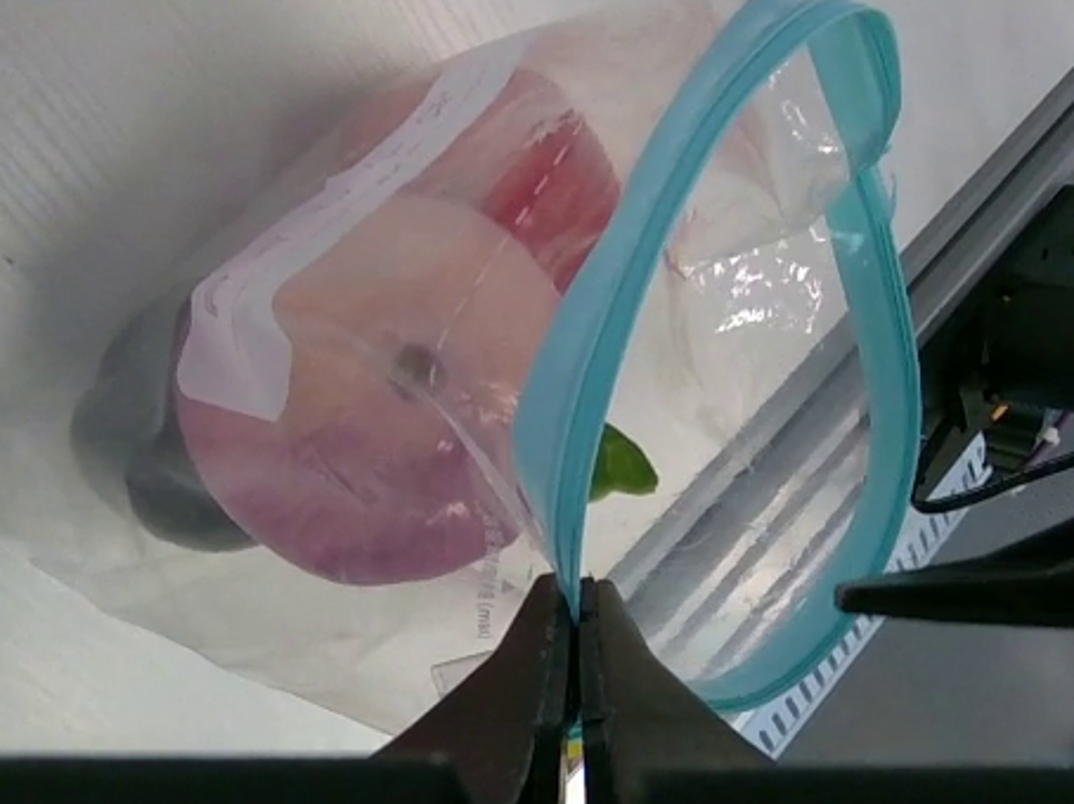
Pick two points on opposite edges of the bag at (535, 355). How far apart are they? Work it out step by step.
Physical size ≈ 22.9 cm
Edges: (11, 529), (889, 238)
Apparent size = √((889 − 11)² + (529 − 238)²) = 925 px
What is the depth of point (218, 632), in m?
0.278
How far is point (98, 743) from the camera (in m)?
0.264
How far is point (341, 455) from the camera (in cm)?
19.0
